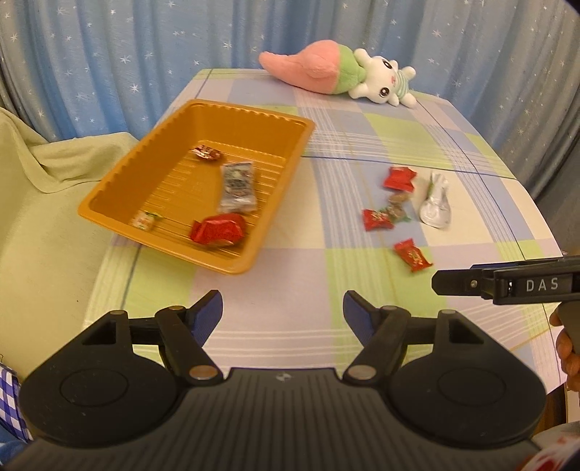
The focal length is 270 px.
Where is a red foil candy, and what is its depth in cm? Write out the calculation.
Position in the image: (222, 229)
Edge pixels: (190, 234), (245, 227)
Apparent size = sqrt((245 - 190)^2 + (234 - 227)^2) = 55 px
True size ≈ 6.0 cm
Distance from the camera = focal length * true size / apparent size = 270 * 6.0 / 55 = 29.5 cm
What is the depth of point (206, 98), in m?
0.538
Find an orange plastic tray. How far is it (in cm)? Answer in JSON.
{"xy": [160, 177], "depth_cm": 35.7}
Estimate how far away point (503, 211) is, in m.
0.394
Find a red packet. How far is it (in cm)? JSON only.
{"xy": [405, 249], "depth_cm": 31.2}
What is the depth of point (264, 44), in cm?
67.2
